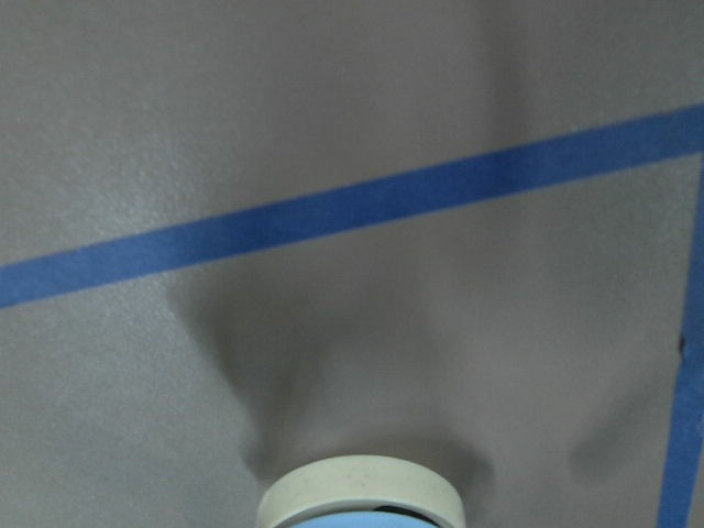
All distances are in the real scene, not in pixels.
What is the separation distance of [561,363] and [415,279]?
53 mm

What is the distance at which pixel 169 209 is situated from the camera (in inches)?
4.86

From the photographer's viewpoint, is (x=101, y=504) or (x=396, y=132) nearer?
(x=396, y=132)

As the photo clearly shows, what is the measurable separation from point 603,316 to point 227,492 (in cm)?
13.5

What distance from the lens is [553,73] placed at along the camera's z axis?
4.26 inches

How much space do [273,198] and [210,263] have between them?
25 millimetres

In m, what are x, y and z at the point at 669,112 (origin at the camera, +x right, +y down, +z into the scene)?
(0.070, -0.034, 0.113)

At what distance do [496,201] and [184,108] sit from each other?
0.075 meters

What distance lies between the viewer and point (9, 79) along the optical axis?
0.107 metres

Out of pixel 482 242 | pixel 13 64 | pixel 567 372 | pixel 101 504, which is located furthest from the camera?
pixel 101 504

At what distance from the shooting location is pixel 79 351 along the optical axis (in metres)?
0.146

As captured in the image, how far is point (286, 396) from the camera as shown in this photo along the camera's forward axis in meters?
0.155

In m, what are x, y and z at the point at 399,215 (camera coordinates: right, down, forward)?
(0.012, -0.013, 0.125)

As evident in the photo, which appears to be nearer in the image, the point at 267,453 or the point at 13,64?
the point at 13,64

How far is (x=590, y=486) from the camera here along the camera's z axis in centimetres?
17.2

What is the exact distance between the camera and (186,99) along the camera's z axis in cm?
11.0

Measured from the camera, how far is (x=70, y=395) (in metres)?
0.155

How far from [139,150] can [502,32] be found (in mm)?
82

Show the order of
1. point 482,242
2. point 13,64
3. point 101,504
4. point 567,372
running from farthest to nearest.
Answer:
1. point 101,504
2. point 567,372
3. point 482,242
4. point 13,64

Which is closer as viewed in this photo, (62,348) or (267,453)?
(62,348)

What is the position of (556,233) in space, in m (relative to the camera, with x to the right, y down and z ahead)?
(0.051, -0.008, 0.129)

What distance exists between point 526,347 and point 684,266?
1.81 inches

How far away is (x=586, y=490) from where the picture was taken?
0.173 m
